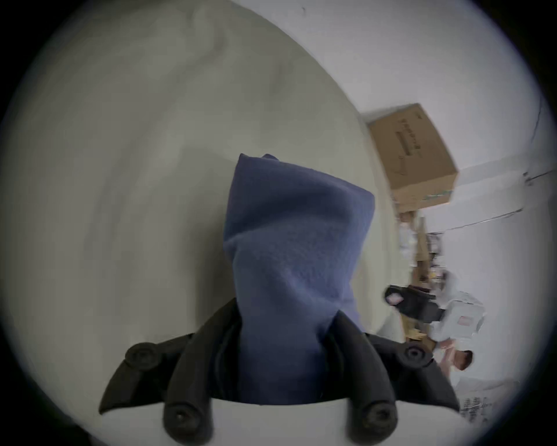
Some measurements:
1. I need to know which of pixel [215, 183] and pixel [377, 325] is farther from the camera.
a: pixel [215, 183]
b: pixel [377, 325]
b
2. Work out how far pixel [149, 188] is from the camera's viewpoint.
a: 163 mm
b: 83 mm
b
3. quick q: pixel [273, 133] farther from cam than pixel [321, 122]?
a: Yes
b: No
b
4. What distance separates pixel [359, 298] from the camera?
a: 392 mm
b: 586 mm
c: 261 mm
c
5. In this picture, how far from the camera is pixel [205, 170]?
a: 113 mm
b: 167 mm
a
